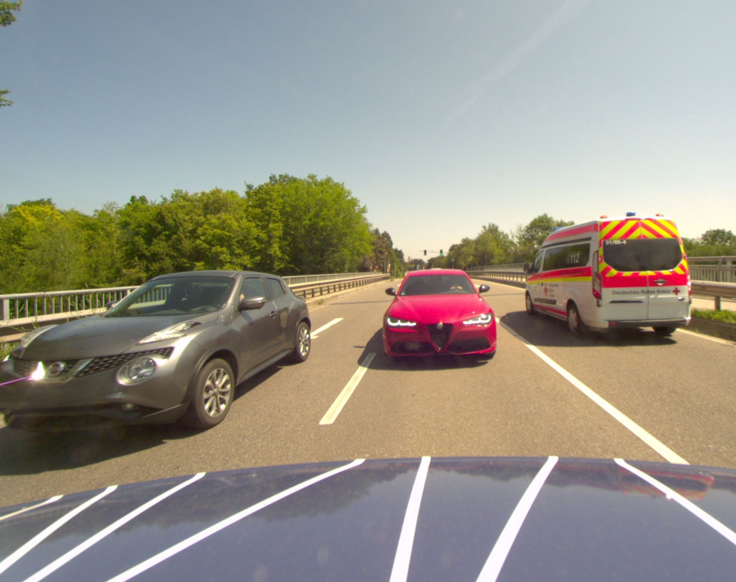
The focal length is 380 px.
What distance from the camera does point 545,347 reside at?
6.87 meters

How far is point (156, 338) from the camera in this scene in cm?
414

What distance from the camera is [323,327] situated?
1115 cm

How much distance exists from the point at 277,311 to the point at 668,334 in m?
5.77

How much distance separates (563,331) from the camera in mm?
8281

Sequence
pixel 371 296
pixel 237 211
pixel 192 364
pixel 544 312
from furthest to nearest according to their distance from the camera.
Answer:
pixel 237 211
pixel 371 296
pixel 544 312
pixel 192 364

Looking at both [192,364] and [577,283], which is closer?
[192,364]

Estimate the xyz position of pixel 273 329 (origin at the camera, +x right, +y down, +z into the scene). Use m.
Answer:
(-1.24, 0.51, 5.47)

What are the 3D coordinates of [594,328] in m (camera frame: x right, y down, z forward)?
(3.90, 0.66, 5.98)

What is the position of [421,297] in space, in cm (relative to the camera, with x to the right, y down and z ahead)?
(119, 14, 797)

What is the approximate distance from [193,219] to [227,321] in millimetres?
43793

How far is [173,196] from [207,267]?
34014 millimetres

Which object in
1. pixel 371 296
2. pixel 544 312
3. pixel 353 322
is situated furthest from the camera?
pixel 371 296

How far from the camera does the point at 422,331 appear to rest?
541 cm

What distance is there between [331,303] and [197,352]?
46.5 feet

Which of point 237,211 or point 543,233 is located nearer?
point 237,211

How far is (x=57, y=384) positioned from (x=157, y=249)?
140 feet

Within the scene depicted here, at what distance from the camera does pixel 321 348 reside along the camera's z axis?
823cm

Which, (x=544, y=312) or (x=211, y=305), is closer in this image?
(x=211, y=305)

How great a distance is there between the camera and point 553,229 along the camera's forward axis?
51.2 metres

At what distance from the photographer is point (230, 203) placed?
46.0m

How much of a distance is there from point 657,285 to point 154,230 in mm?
49501

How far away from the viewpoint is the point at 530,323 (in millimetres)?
9427
